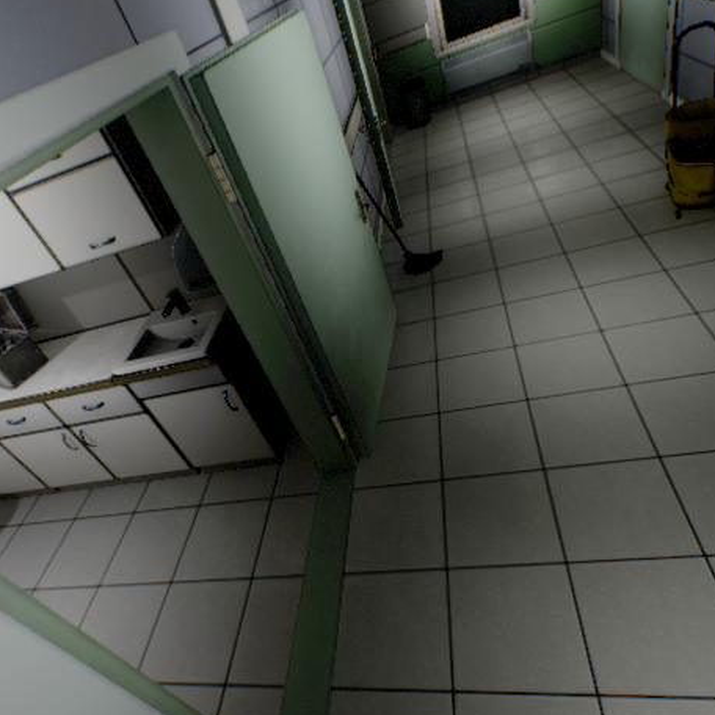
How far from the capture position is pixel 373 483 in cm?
277

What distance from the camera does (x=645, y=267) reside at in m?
3.54

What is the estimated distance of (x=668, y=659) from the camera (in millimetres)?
1789

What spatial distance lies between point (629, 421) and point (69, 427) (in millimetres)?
3181

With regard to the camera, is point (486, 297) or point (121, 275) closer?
point (121, 275)

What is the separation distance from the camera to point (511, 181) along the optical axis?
5.26m

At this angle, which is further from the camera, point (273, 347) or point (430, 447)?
point (430, 447)

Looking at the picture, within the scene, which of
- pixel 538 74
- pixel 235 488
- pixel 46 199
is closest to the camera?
pixel 46 199

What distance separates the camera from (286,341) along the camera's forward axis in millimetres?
2300

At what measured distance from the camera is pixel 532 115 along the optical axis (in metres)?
6.56

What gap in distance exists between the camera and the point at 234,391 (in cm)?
268

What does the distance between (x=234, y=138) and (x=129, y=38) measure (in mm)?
444

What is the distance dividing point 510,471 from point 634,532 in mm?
593

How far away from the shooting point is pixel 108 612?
2.59 meters

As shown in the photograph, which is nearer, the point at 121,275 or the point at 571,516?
the point at 571,516

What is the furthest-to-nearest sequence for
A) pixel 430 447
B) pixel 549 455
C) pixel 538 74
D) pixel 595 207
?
1. pixel 538 74
2. pixel 595 207
3. pixel 430 447
4. pixel 549 455

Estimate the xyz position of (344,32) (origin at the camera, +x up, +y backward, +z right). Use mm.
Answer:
(2585, -4159, -124)

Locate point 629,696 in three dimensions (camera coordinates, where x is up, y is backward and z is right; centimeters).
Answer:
(-117, -173, 93)

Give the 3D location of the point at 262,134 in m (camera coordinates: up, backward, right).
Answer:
(0.91, -2.10, -0.40)

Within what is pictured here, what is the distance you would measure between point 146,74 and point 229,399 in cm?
162

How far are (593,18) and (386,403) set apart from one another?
6.93 m

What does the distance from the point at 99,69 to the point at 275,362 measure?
1361mm

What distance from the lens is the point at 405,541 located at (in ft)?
7.98
